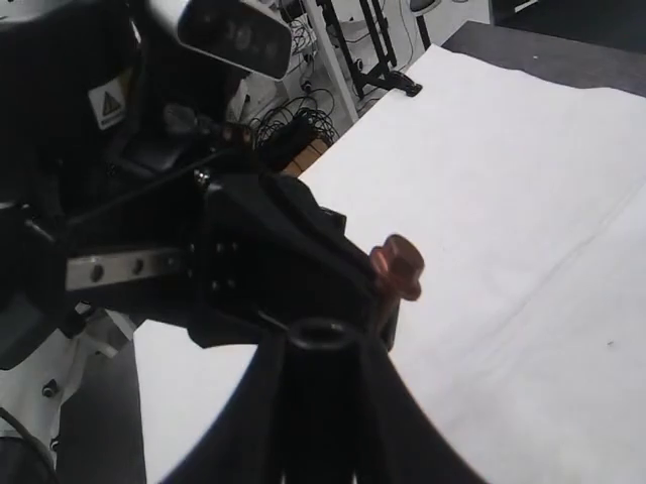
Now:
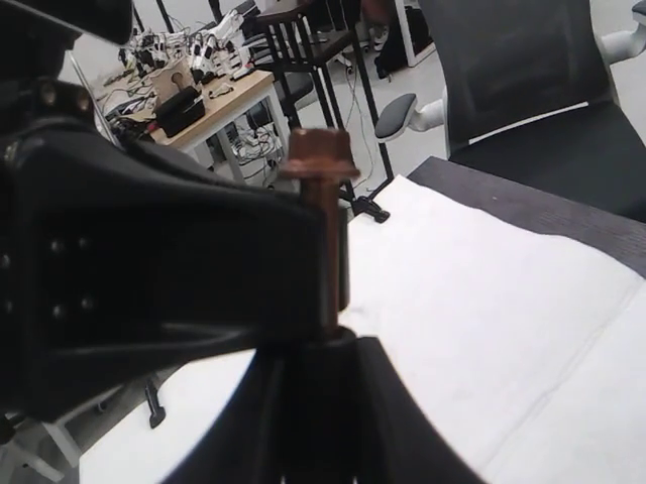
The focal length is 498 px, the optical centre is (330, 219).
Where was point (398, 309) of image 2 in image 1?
[429, 180]
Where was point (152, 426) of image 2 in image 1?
hidden
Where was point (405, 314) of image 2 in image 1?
[437, 184]
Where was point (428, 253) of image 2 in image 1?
[462, 122]
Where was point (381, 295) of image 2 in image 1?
[412, 169]
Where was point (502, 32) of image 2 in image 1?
out of view
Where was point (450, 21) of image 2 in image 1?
out of view
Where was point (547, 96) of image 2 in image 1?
out of view
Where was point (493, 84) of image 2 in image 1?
out of view
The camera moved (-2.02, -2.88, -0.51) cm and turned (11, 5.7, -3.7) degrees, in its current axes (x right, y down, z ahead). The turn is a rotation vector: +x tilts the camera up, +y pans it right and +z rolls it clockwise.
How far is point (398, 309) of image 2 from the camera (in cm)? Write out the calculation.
In image 1: (429, 180)
Lens distortion: small
With the camera's turn undone = (429, 180) rotated by (-11, -5.7, 3.7) degrees = (378, 281)
Parallax in y = 281 - 309 = -28 px
Pixels from centre = 281 - 219 = 62 px
Depth = (focal length * move down - pixels from centre * move ahead) / parallax = (498 * (-2.88) - 62 * (-0.51)) / (-28) = (-1434.24 - (-31.62)) / (-28) = -1402.62 / (-28) = 50.1 cm
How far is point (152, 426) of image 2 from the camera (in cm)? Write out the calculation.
In image 1: hidden, so can't triangulate
Depth ~ 51.5 cm
